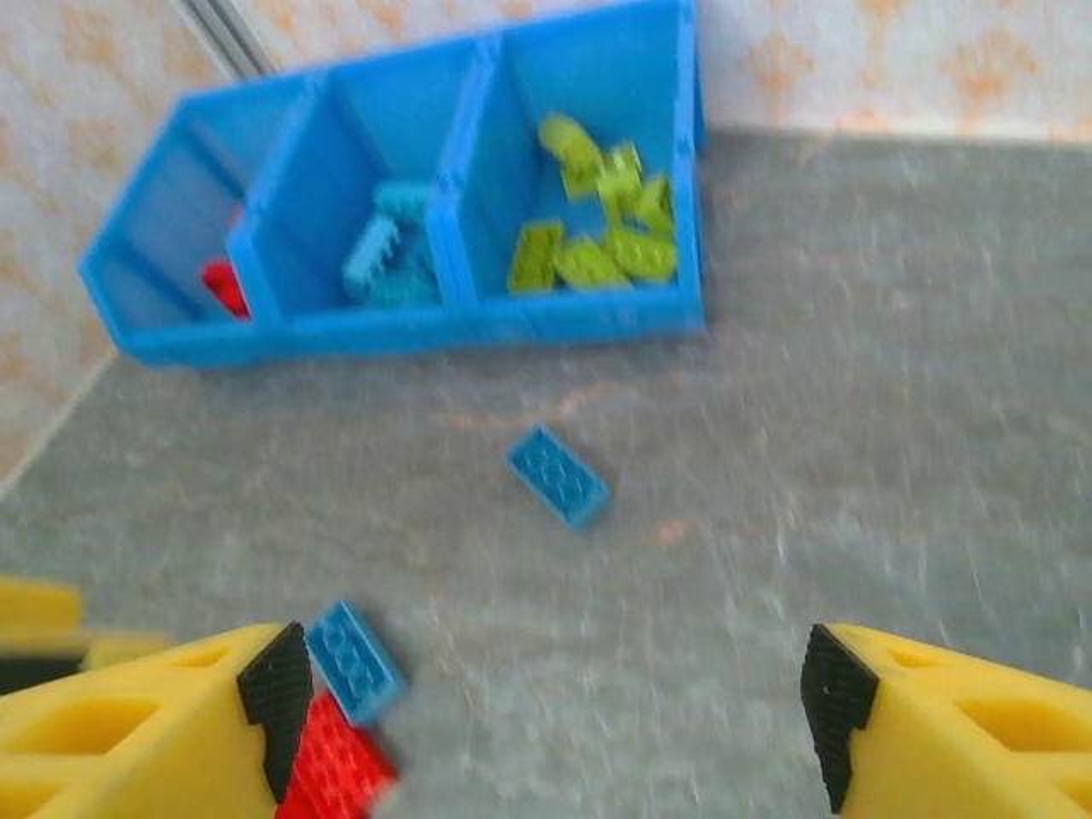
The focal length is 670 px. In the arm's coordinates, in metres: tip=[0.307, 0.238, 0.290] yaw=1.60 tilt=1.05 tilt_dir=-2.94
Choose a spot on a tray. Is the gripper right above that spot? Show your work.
Tray: pixel (563, 316)
Where the gripper would land: (720, 775)
Gap right in the image ≈ -0.061 m
Gap up in the image ≈ 0.253 m
Image right, in the arm's axes = (cos(yaw), sin(yaw)) = (cos(1.60), sin(1.60)) = (-0.029, 1.000)
Image up, in the arm's axes = (-sin(yaw), cos(yaw)) = (-1.000, -0.029)
Move = gap right · image right + gap up · image up = -0.061 · (-0.029, 1.000) + 0.253 · (-1.000, -0.029) = (-0.251, -0.068) m
Goal = tip + move = (0.307, 0.238) + (-0.251, -0.068) = (0.056, 0.170) m
Distance to move = √((-0.251)² + (-0.068)²) = 0.260 m
Lined up (within 0.02 m)? 0.260 ≥ 0.02, so no
